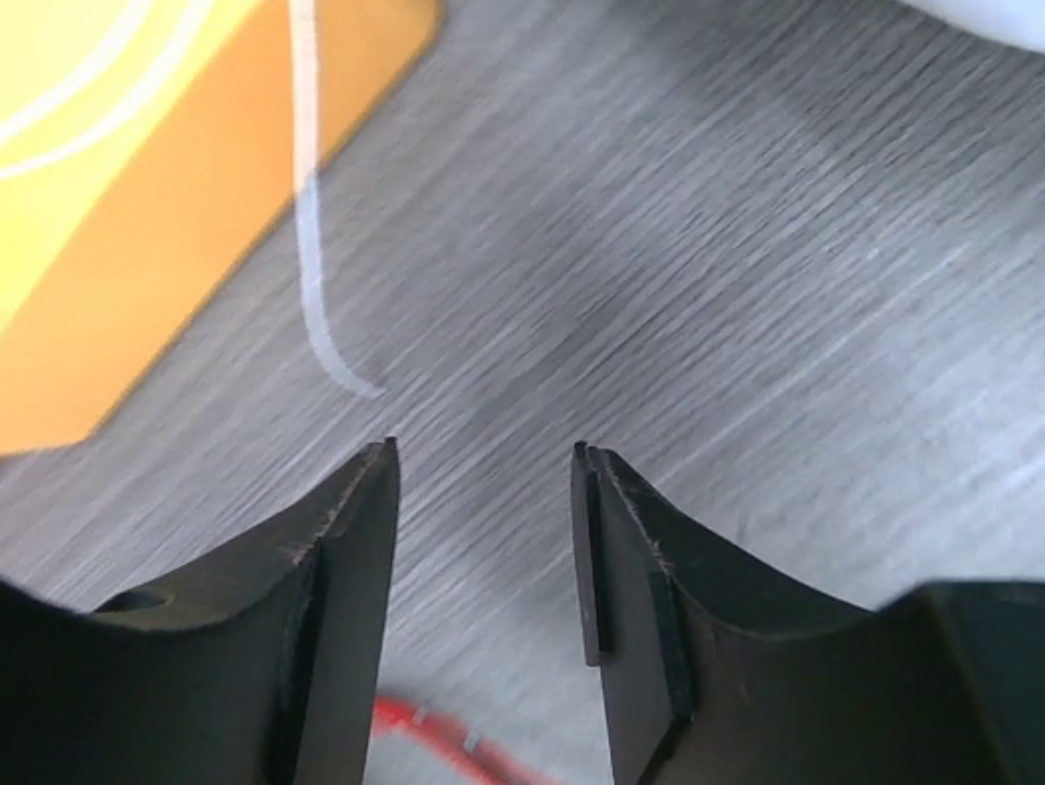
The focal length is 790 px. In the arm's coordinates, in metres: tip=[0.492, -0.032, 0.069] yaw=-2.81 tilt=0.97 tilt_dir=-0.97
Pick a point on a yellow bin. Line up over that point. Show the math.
Yellow bin: at (73, 61)
Going straight down, the gripper lands at: (559, 458)
Error right in the picture ≈ -0.153 m
Error up in the picture ≈ 0.119 m
Picture right, in the arm's axes = (cos(yaw), sin(yaw)) = (cos(-2.81), sin(-2.81)) = (-0.946, -0.326)
Picture up, in the arm's axes = (-sin(yaw), cos(yaw)) = (0.326, -0.946)
Move = error right × picture right + error up × picture up = -0.153 × (-0.946, -0.326) + 0.119 × (0.326, -0.946) = (0.184, -0.063) m
Target = tip + move = (0.492, -0.032) + (0.184, -0.063) = (0.676, -0.095) m
Length of the move = √(0.184² + (-0.063)²) = 0.194 m
Lined up already (within 0.02 m)? 0.194 ≥ 0.02, so no
